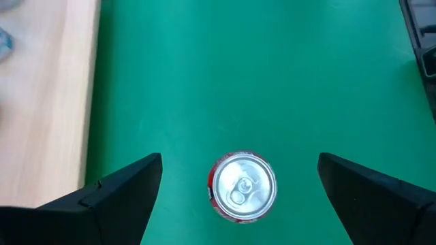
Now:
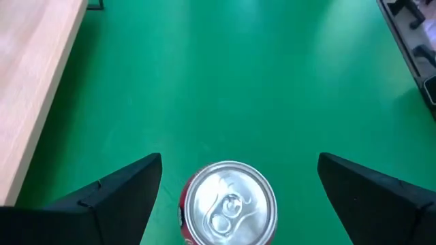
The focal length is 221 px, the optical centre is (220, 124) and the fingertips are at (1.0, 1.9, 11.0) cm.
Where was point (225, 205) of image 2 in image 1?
[240, 185]
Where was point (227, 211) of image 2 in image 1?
[242, 189]
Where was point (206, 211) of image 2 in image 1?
[227, 189]
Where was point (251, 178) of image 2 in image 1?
[258, 166]
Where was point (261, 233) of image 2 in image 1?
[265, 202]
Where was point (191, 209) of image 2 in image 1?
[217, 188]
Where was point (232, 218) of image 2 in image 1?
[245, 194]
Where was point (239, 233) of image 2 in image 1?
[250, 203]
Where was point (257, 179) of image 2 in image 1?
[263, 166]
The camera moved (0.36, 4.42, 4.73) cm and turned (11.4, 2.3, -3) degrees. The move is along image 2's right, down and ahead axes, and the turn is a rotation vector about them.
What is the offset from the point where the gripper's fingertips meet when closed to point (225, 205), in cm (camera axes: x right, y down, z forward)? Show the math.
Same point in image 1: (240, 185)
Lens distortion: small
With the camera's turn undone = (240, 185) rotated by (-11.4, -2.3, 3) degrees = (228, 236)
Parallax in y = 236 - 205 = 31 px
Pixels from centre = 236 - 124 = 112 px
Depth = (focal length * move down - pixels from centre * move ahead) / parallax = (221 * 4.42 - 112 * 4.73) / 31 = (976.82 - 529.76) / 31 = 447.06 / 31 = 14.4 cm
Right of the camera = (x - centre x) * depth / focal length = (225 - 220) * 14.4 / 221 = 0.3 cm
Down from the camera = (y - centre y) * depth / focal length = (205 - 124) * 14.4 / 221 = 5.3 cm
Offset = (right, down, depth) - fingertips = (0.3, 5.3, 14.4) - (1.0, 1.9, 11.0) = (-0.7, 3.4, 3.4) cm
Between the fingers? no
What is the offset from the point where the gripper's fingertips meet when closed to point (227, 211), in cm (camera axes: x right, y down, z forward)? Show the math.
Same point in image 1: (242, 189)
Lens distortion: small
With the camera's turn undone = (242, 189) rotated by (-11.4, -2.3, 3) degrees = (230, 241)
Parallax in y = 241 - 211 = 30 px
Pixels from centre = 241 - 124 = 117 px
Depth = (focal length * move down - pixels from centre * move ahead) / parallax = (221 * 4.42 - 117 * 4.73) / 30 = (976.82 - 553.41) / 30 = 423.41 / 30 = 14.1 cm
Right of the camera = (x - centre x) * depth / focal length = (227 - 220) * 14.1 / 221 = 0.4 cm
Down from the camera = (y - centre y) * depth / focal length = (211 - 124) * 14.1 / 221 = 5.6 cm
Offset = (right, down, depth) - fingertips = (0.4, 5.6, 14.1) - (1.0, 1.9, 11.0) = (-0.6, 3.7, 3.1) cm
Between the fingers? no
